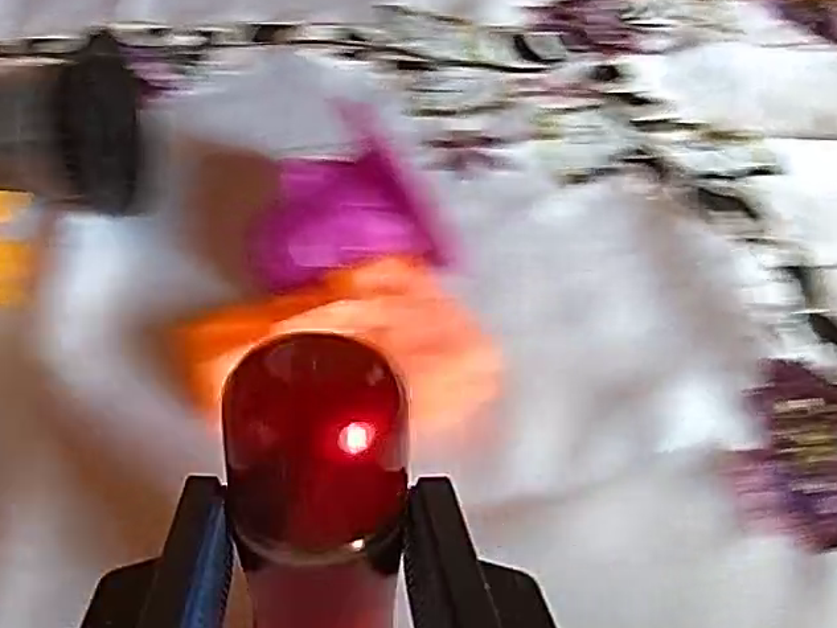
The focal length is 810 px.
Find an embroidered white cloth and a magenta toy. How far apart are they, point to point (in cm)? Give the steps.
Embroidered white cloth: pixel (712, 205), depth ≈ 25.0 cm
Magenta toy: pixel (329, 217), depth ≈ 20.3 cm
Difference across the image ≈ 13.0 cm
Depth difference = 25.0 - 20.3 = 4.7 cm
Straight-line distance = sqrt(difference across the image^2 + depth difference^2) = sqrt(13.0^2 + 4.7^2) = 13.8 cm
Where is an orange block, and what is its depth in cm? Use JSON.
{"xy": [388, 300], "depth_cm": 19.4}
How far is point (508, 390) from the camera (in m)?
0.20
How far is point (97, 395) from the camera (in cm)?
19.4
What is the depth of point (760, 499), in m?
0.17
